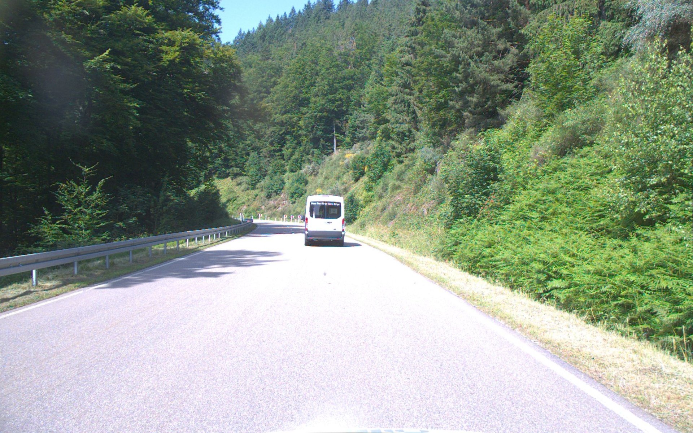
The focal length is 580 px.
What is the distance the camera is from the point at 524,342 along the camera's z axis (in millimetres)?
7290

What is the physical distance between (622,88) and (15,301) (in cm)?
1205

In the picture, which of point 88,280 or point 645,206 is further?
point 88,280

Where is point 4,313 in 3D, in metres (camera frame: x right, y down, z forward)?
(-5.59, 1.55, 9.38)

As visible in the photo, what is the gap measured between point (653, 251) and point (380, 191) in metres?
50.9

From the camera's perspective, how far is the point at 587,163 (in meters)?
18.1

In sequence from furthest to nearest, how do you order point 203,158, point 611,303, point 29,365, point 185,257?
point 203,158 > point 185,257 > point 611,303 > point 29,365

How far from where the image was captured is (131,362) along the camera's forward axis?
6097 millimetres

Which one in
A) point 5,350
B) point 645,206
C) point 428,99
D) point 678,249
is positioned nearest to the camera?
point 5,350

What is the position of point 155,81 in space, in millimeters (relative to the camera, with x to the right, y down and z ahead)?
(-14447, -9224, 42718)

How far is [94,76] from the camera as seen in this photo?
2902cm

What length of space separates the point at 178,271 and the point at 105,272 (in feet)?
5.99

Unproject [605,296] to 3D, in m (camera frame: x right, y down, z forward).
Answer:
(4.29, 1.34, 9.86)

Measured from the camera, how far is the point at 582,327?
26.9 ft

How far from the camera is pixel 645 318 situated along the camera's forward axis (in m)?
8.95

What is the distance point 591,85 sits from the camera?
3086cm

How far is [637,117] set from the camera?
37.7ft

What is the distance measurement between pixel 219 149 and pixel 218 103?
4.60 m

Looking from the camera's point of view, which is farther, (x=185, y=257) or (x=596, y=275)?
(x=185, y=257)

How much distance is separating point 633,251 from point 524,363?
5.50 metres

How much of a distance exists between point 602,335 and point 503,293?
13.7 feet

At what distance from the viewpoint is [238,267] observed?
672 inches

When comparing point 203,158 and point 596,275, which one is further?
point 203,158
